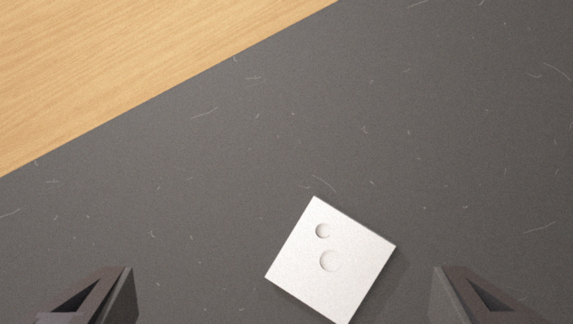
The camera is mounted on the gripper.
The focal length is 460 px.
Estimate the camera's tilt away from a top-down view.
Approx. 7 degrees.
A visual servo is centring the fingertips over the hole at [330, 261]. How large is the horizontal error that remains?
Approx. 0.061m.
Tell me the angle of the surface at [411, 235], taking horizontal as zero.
Approx. 0 degrees.
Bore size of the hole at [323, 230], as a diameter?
Approx. 0.015m.
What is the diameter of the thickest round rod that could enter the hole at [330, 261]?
Approx. 0.022m.
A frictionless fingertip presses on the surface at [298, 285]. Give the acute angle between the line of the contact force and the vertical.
Approx. 0 degrees.
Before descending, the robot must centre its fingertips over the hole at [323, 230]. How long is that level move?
Approx. 0.033m.
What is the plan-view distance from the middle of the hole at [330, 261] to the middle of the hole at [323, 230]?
Approx. 0.029m.
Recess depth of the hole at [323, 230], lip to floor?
Approx. 0.012m.
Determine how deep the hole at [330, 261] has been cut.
Approx. 0.007m.
